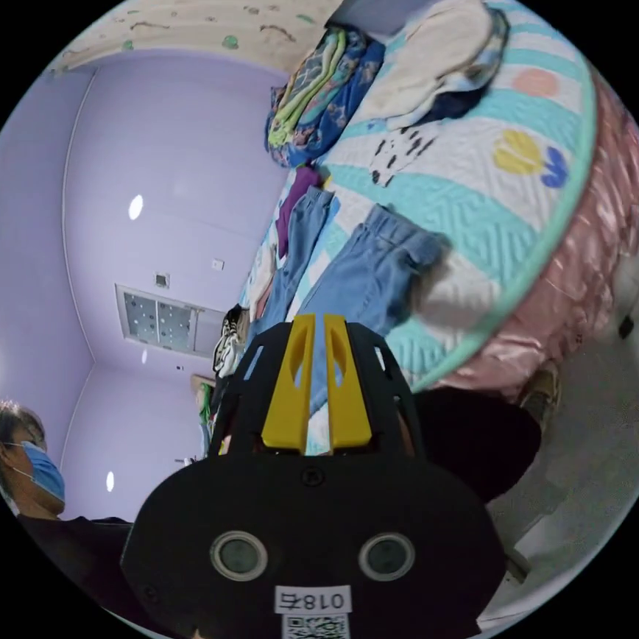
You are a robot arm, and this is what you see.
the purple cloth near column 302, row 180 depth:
69.8 centimeters.
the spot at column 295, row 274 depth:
65.5 centimeters.
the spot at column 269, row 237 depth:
161.6 centimeters.
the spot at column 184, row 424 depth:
281.5 centimeters.
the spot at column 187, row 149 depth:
124.3 centimeters.
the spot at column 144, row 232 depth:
157.8 centimeters.
